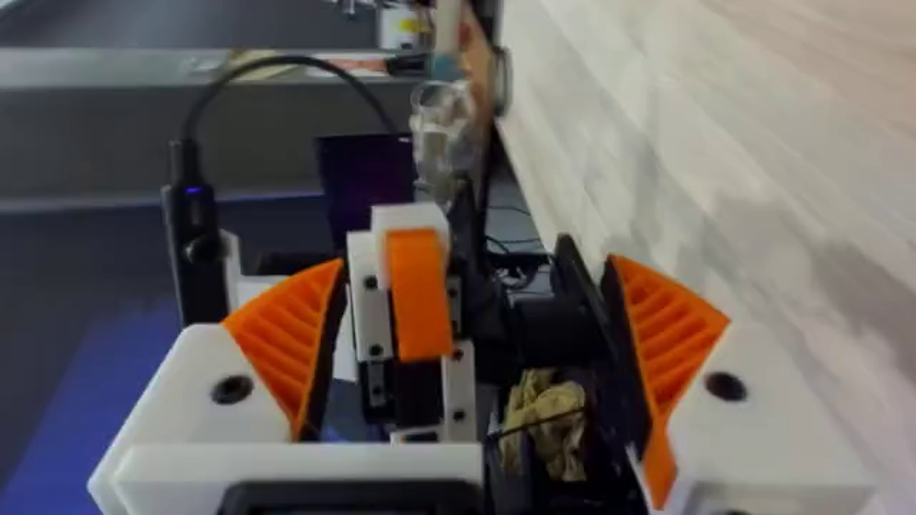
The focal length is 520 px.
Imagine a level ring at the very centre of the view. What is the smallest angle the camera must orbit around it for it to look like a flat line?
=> 8°
